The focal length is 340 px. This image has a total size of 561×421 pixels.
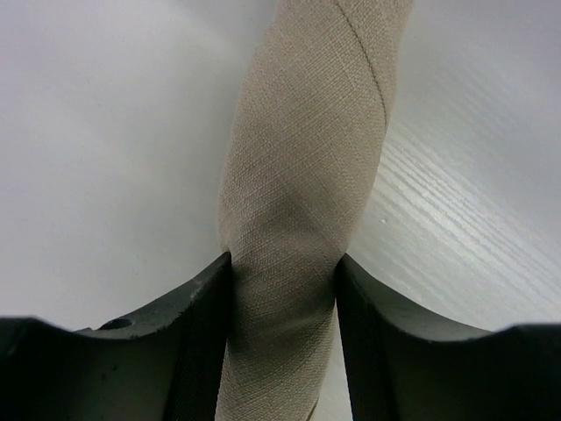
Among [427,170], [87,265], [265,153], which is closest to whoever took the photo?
[265,153]

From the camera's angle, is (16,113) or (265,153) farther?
(16,113)

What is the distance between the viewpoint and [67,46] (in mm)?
150

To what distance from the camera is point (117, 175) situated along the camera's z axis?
0.510ft

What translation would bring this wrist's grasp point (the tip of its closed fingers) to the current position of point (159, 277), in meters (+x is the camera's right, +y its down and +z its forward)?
(-0.057, 0.012, 0.011)

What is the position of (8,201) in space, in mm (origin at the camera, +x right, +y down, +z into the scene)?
(-133, -5, 163)

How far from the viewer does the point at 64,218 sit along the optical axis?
0.529ft

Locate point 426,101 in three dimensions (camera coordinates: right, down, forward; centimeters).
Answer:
(5.7, -4.5, 13.8)

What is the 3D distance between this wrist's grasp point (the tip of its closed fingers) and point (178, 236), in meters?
0.05

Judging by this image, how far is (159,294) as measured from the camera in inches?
6.35

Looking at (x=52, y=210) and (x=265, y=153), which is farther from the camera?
(x=52, y=210)

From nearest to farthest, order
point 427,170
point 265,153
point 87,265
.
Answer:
1. point 265,153
2. point 427,170
3. point 87,265

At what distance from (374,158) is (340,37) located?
4.3cm

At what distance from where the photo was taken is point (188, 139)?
5.91 inches

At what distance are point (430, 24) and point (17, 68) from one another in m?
0.18

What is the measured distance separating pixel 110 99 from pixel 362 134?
11.1cm

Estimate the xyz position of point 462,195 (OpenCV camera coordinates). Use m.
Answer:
(0.073, -0.007, 0.141)

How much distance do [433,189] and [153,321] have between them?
117mm

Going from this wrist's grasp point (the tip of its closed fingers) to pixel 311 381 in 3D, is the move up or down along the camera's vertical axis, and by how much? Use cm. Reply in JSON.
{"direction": "down", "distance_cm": 4.9}

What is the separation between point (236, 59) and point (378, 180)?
7.8cm

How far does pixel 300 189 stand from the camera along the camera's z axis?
118mm

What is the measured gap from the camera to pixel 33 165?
159 mm

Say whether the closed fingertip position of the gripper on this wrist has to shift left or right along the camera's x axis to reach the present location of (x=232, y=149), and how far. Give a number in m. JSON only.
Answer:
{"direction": "left", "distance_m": 0.018}

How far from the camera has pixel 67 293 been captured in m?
0.17

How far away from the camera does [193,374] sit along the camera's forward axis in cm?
8.3

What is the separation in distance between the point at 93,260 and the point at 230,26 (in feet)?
0.40

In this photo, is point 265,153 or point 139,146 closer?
point 265,153
